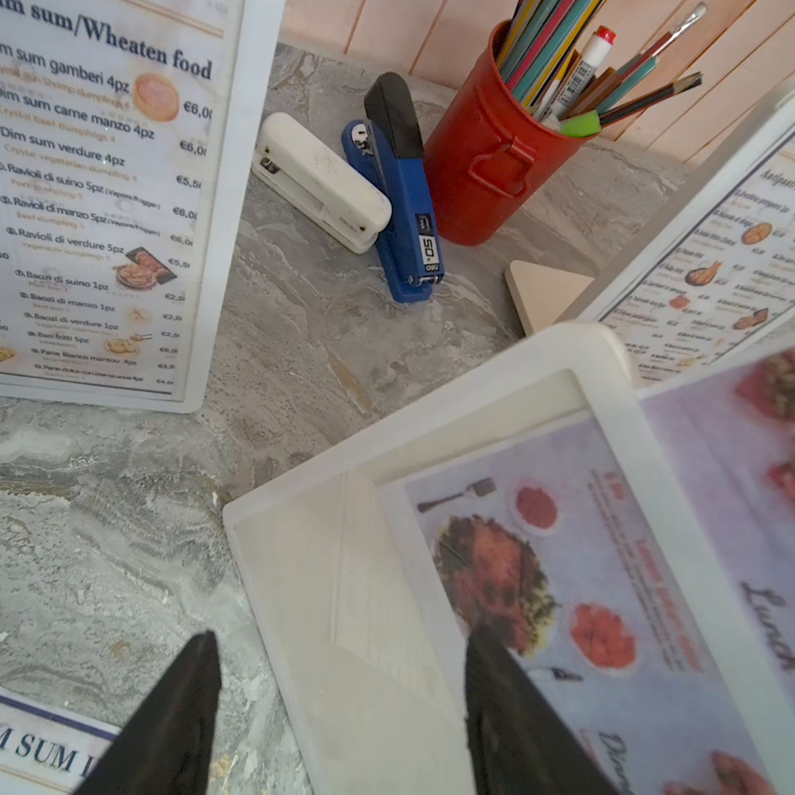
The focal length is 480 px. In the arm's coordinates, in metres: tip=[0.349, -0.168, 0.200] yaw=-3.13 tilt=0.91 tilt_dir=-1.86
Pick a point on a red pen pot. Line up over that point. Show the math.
Red pen pot: pixel (493, 154)
Going straight down, the gripper lands at: (220, 608)
Offset right in the picture ≈ 0.141 m
Offset up in the picture ≈ 0.254 m
Picture right, in the arm's axes = (cos(yaw), sin(yaw)) = (cos(-3.13), sin(-3.13)) = (-1.000, -0.012)
Picture up, in the arm's axes = (-sin(yaw), cos(yaw)) = (0.012, -1.000)
Move = offset right × picture right + offset up × picture up = 0.141 × (-1.000, -0.012) + 0.254 × (0.012, -1.000) = (-0.138, -0.256) m
Goal = tip + move = (0.349, -0.168) + (-0.138, -0.256) = (0.211, -0.424) m
Distance to move = √((-0.138)² + (-0.256)²) = 0.291 m
Lined up already (within 0.02 m)? 0.291 ≥ 0.02, so no
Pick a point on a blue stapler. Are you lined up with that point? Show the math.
Blue stapler: pixel (384, 148)
Going straight down, the gripper lands at: (220, 608)
Offset right in the picture ≈ 0.084 m
Offset up in the picture ≈ 0.282 m
Picture right, in the arm's axes = (cos(yaw), sin(yaw)) = (cos(-3.13), sin(-3.13)) = (-1.000, -0.012)
Picture up, in the arm's axes = (-sin(yaw), cos(yaw)) = (0.012, -1.000)
Move = offset right × picture right + offset up × picture up = 0.084 × (-1.000, -0.012) + 0.282 × (0.012, -1.000) = (-0.081, -0.283) m
Goal = tip + move = (0.349, -0.168) + (-0.081, -0.283) = (0.268, -0.451) m
Distance to move = √((-0.081)² + (-0.283)²) = 0.294 m
Lined up (within 0.02 m)? 0.294 ≥ 0.02, so no
